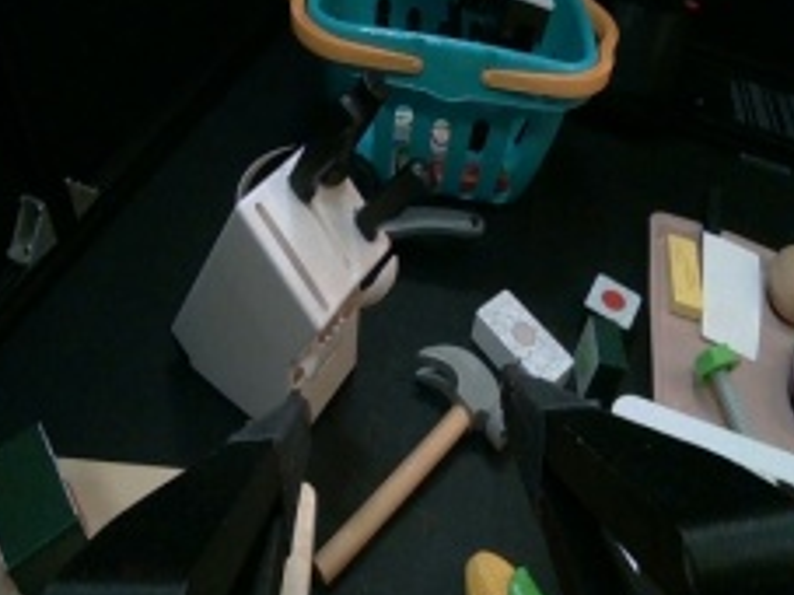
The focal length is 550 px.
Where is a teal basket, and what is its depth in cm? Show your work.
Location: (484, 120)
Edges: (295, 25), (579, 102)
Size in the image = sqrt((579 - 295)^2 + (102 - 25)^2) = 294 px
True size: about 21.9 cm
Depth = focal length * true size / size in the image = 550 * 21.9 / 294 = 41.0 cm
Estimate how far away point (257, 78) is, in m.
0.589
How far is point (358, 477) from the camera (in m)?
0.346
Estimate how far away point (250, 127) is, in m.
0.538
